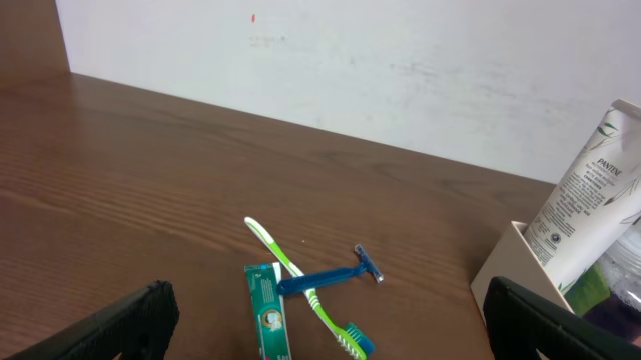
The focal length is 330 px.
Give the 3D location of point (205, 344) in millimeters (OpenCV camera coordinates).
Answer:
(-88, 123, 242)

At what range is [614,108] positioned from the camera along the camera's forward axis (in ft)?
0.796

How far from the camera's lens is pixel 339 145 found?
0.579 metres

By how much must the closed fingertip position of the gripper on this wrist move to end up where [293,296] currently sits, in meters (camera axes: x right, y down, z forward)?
(-0.025, 0.070, 0.195)

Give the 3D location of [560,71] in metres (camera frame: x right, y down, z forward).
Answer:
(0.378, -0.175, 0.513)

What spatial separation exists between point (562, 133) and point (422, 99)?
0.830 ft

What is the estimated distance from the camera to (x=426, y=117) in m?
0.583

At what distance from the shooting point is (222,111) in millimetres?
606

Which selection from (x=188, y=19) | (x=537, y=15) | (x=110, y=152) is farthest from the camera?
(x=188, y=19)

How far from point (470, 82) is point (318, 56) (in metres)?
0.257

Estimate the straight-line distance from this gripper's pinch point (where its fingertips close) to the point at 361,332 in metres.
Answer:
0.194

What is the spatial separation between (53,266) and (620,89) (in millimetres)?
776

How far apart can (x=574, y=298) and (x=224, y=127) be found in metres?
0.512

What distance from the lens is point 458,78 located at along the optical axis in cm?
54.0

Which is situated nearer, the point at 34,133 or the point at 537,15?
the point at 34,133

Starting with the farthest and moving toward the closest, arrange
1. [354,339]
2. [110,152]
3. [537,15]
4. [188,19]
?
[188,19] → [537,15] → [110,152] → [354,339]

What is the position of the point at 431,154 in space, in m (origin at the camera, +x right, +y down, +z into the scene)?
(0.206, -0.050, 0.620)

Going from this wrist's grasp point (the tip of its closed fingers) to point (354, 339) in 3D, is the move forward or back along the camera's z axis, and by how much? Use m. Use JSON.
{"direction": "forward", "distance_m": 0.162}

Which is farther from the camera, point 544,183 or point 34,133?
point 544,183

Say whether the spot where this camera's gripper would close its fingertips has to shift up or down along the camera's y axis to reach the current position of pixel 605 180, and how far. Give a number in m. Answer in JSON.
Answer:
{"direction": "up", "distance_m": 0.034}

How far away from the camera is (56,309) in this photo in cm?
24.2

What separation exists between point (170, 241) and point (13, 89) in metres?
0.461

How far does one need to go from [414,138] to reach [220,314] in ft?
1.526

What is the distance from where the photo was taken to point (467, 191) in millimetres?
525

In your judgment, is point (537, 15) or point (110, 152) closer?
point (110, 152)

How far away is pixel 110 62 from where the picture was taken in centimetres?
61.0

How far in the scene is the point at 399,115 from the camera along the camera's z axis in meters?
0.587
